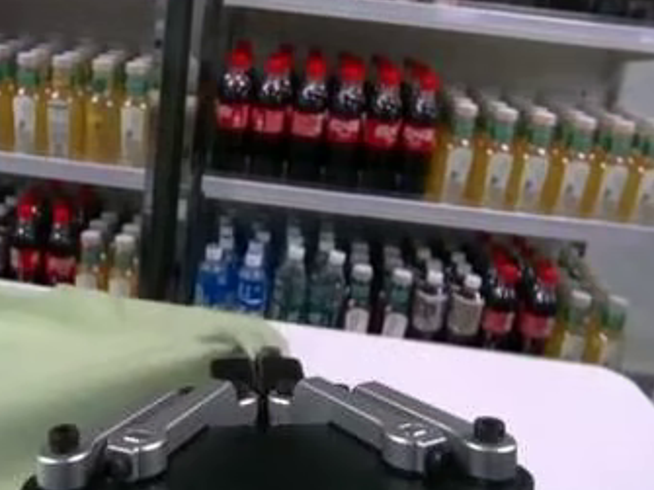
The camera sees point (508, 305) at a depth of 1317 mm.
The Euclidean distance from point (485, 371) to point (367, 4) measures 826 mm.
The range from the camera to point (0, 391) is 364 mm.
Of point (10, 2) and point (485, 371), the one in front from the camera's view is point (485, 371).
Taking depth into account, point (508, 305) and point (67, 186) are 971 mm apart.
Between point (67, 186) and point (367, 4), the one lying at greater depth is point (67, 186).
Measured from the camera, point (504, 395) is 503 mm away.
